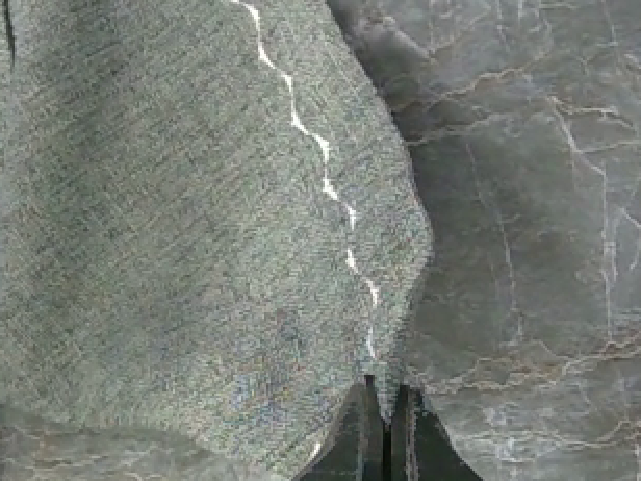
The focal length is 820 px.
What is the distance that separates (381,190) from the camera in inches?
7.80

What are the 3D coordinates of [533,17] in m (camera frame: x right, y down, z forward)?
(0.052, -0.054, 0.196)

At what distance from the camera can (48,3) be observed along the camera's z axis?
0.235 meters

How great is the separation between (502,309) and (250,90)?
0.086 m

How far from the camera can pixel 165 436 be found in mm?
231

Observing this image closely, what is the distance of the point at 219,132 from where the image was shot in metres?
0.222

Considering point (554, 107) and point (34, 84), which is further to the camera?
point (34, 84)

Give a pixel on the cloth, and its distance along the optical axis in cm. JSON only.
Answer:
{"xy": [136, 188], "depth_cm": 23.0}

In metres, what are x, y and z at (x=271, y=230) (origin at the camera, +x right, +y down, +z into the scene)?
(-0.012, -0.002, 0.214)

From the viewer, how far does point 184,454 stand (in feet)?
0.749

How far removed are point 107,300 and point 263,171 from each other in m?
0.059

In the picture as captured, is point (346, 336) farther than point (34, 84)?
No

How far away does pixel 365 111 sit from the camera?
201mm

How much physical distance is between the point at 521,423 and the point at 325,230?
6.8 centimetres

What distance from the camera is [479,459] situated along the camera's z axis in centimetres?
19.8

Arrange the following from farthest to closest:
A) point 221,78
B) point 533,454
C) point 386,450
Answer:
point 221,78, point 533,454, point 386,450

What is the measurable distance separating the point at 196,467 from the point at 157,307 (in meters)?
0.046

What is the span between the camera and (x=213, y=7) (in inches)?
8.77
